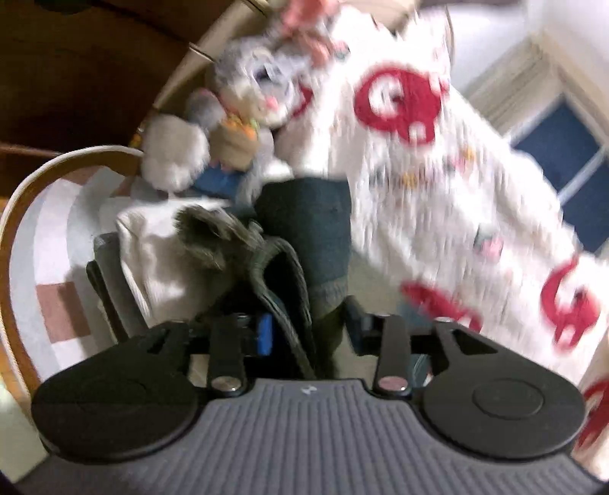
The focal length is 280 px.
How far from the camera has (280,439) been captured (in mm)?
46

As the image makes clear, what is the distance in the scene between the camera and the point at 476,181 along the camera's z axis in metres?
0.551

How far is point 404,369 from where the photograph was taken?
70mm

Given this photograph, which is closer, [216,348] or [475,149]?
[216,348]

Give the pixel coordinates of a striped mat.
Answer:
[57,244]

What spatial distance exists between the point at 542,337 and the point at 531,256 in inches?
7.43

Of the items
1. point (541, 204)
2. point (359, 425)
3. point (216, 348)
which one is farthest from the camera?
point (541, 204)

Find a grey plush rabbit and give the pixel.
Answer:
(259, 91)

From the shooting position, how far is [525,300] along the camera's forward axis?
496 millimetres

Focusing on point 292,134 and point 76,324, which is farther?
point 292,134

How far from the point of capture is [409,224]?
594 mm

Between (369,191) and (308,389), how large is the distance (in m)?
0.621

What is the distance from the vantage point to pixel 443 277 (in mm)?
552

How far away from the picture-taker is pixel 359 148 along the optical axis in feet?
2.182

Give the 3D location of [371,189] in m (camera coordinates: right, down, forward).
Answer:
(0.146, -0.126, 0.646)

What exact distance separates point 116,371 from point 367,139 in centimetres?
69.9

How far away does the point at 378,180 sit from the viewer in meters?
0.642

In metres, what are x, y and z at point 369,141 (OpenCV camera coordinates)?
(0.151, -0.252, 0.659)
